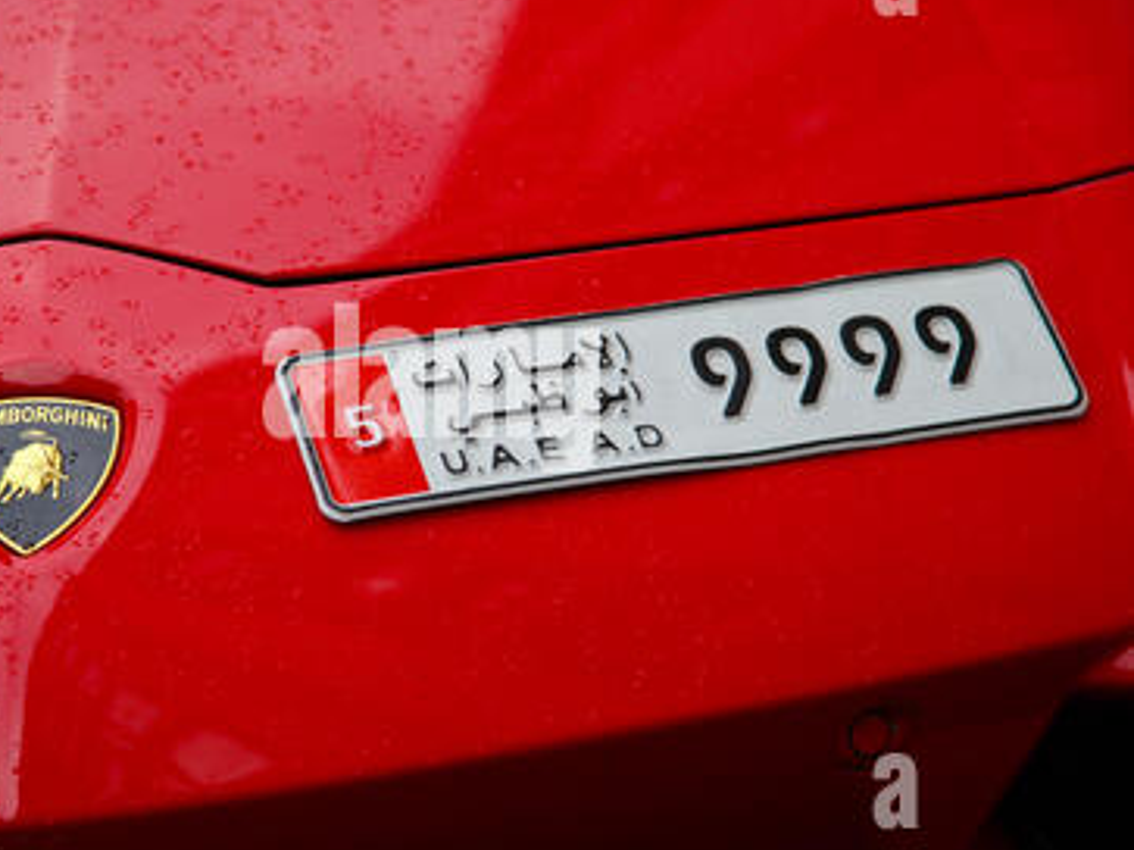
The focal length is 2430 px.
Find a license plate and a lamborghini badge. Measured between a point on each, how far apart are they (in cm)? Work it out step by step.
License plate: at (673, 385), depth ≈ 110.5 cm
Lamborghini badge: at (32, 464), depth ≈ 108.6 cm
Gap in the image plane ≈ 29.0 cm
Depth gap = 110.5 - 108.6 = 1.9 cm
Total distance = sqrt(gap in the image plane^2 + depth gap^2) = sqrt(29.0^2 + 1.9^2) = 29.1 cm
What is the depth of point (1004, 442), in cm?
111.8
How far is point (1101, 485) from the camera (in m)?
1.121
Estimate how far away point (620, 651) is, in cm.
105.6
